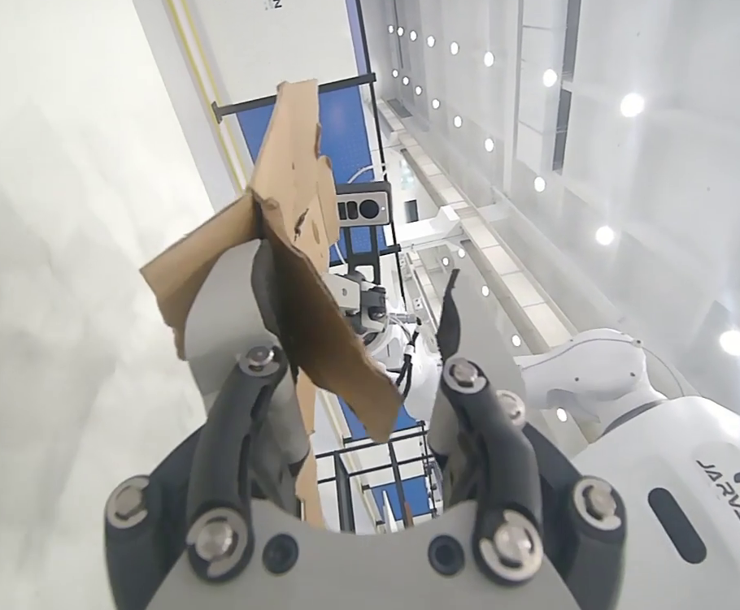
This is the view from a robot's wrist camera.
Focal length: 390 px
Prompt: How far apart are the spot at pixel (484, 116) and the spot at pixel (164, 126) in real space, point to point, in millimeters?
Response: Approximately 6910 mm.

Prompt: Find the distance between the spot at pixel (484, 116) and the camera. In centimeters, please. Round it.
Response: Around 632 cm.

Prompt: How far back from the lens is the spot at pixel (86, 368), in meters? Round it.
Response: About 0.26 m from the camera.

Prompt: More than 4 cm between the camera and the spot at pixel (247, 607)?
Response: Yes.

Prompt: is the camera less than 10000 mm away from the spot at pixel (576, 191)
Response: Yes.

